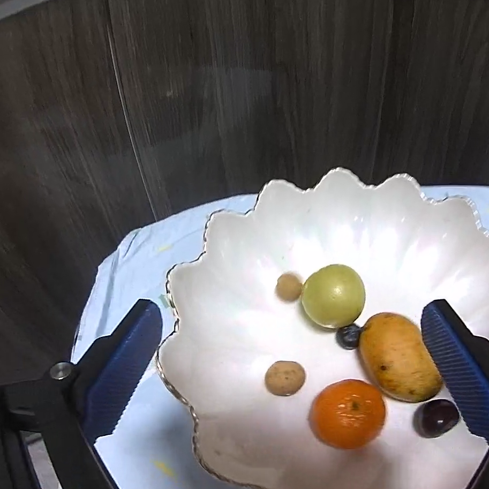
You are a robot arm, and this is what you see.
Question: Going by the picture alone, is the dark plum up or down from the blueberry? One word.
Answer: down

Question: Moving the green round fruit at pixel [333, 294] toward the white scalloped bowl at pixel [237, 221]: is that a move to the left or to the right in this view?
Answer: left

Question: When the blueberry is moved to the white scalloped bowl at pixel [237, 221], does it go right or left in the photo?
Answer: left

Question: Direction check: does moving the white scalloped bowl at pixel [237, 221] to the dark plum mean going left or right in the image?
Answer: right

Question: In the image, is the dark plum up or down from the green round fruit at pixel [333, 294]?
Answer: down

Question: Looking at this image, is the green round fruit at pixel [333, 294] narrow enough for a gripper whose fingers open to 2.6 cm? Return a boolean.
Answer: false

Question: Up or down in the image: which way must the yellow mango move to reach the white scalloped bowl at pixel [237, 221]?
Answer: up

